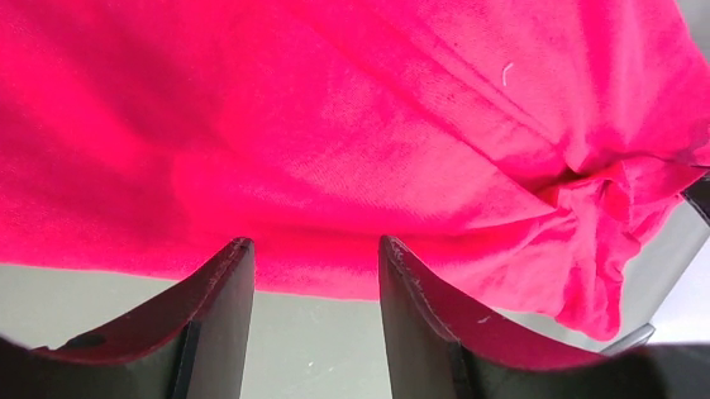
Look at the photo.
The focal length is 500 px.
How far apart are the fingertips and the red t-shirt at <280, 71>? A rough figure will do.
2 inches
